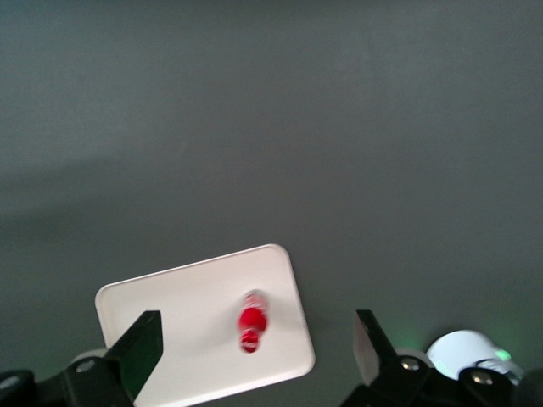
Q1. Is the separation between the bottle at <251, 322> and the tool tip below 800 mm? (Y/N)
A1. Y

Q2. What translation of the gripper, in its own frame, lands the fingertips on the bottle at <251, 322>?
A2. left 27 mm / down 165 mm / forward 313 mm

